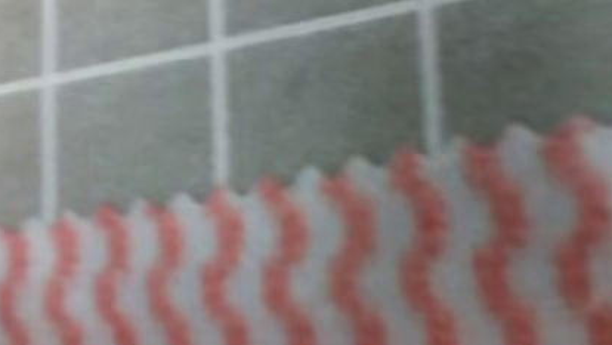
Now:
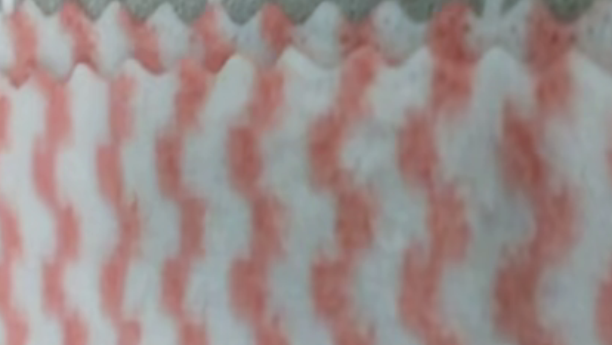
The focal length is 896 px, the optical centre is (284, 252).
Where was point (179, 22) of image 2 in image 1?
[194, 204]
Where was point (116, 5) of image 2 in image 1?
[142, 201]
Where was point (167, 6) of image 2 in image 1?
[183, 195]
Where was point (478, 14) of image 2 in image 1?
[424, 154]
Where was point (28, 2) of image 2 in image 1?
[66, 213]
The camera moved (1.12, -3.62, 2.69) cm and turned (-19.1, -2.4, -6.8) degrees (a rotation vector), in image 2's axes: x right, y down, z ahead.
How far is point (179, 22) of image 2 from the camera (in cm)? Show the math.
Same point in image 1: (194, 204)
Lens distortion: small
Corrected for the turn = (194, 204) rotated by (19.1, 2.4, 6.8) degrees = (252, -121)
Disparity in y = -121 - 22 = -143 px
Pixels from centre = -121 - 252 = -373 px
Depth = (focal length * move down - pixels from centre * move ahead) / disparity = (896 * (-3.62) - (-373) * 2.69) / (-143) = (-3243.52 - (-1003.37)) / (-143) = -2240.15 / (-143) = 15.7 cm
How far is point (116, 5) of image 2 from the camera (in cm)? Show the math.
Same point in image 1: (142, 201)
Lens distortion: small
Corrected for the turn = (142, 201) rotated by (19.1, 2.4, 6.8) degrees = (197, -131)
Disparity in y = -131 - 5 = -136 px
Pixels from centre = -131 - 252 = -383 px
Depth = (focal length * move down - pixels from centre * move ahead) / disparity = (896 * (-3.62) - (-383) * 2.69) / (-136) = (-3243.52 - (-1030.27)) / (-136) = -2213.25 / (-136) = 16.3 cm
